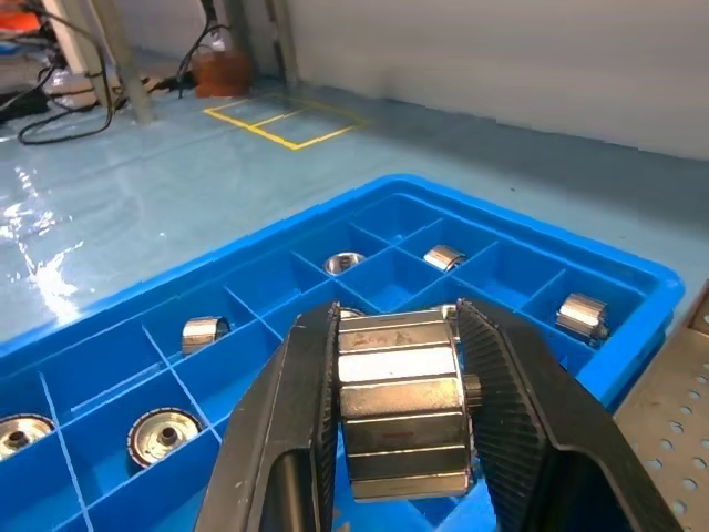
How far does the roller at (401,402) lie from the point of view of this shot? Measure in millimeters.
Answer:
76 mm from the camera.
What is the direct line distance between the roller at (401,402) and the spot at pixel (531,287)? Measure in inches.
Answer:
Somewhere around 9.9 in.
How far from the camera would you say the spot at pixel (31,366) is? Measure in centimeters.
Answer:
Estimated at 23.6 cm.
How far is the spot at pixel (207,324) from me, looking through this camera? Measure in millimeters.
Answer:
264 mm, roughly.
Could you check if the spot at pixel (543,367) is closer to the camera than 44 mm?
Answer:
no
